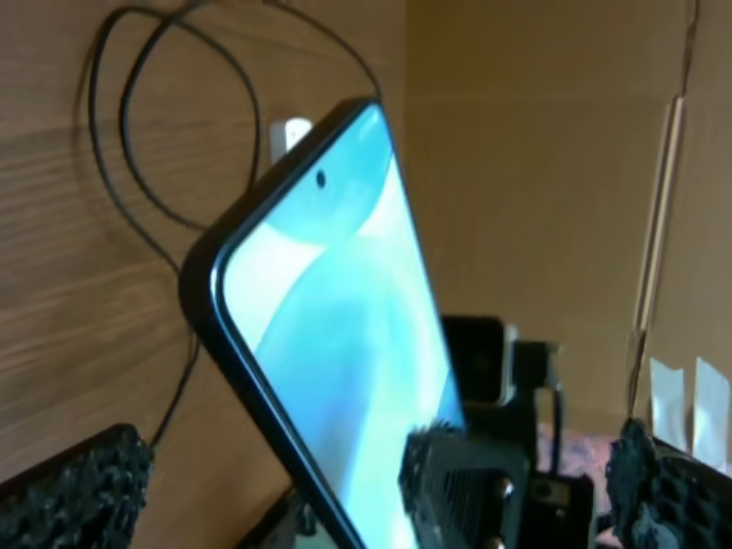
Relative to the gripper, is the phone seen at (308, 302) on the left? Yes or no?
yes
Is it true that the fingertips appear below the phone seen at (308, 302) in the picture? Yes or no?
yes
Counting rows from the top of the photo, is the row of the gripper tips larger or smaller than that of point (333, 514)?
smaller
